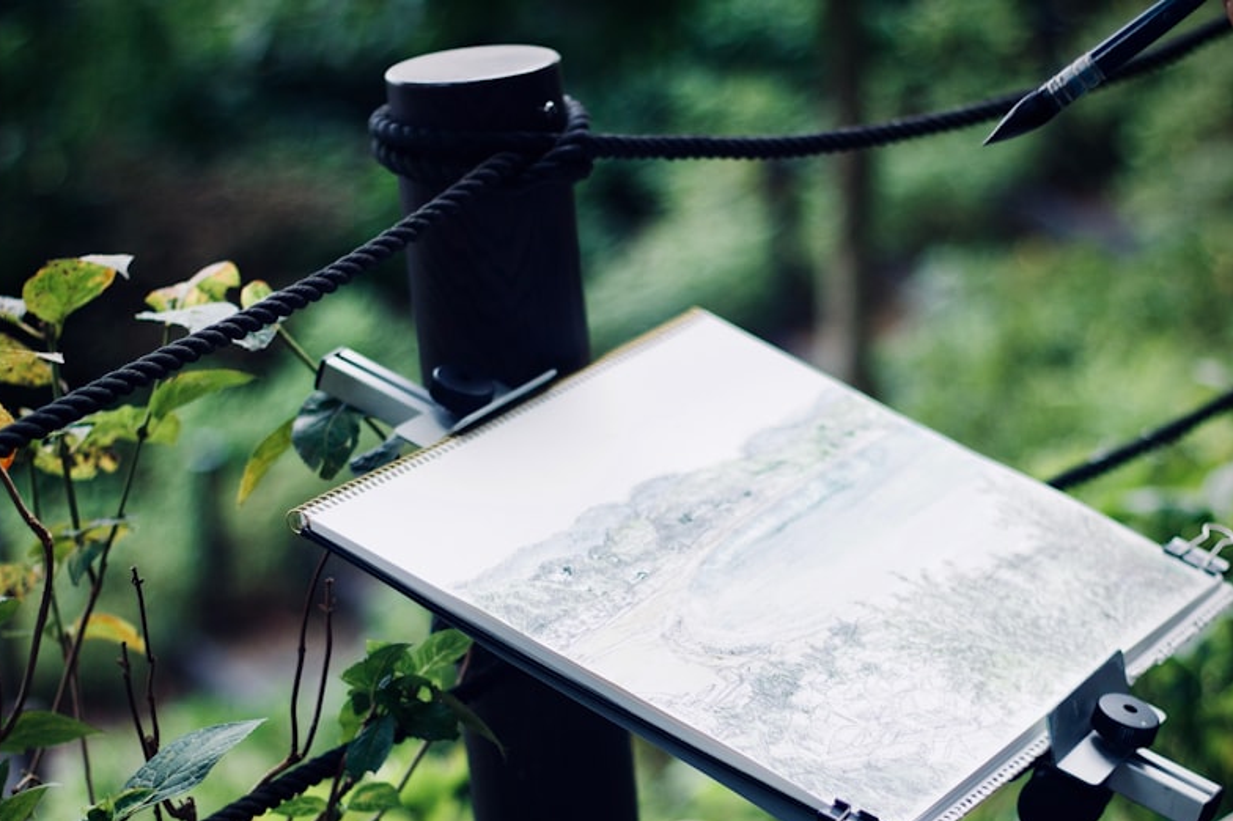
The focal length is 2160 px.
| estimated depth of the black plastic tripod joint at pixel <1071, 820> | 1098 mm. |
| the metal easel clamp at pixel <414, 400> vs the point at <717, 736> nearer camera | The point at <717, 736>. |
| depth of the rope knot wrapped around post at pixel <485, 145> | 1206 mm. |
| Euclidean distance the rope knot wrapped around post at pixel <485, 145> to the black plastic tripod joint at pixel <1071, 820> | 487 mm. |
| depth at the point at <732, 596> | 1142 mm. |
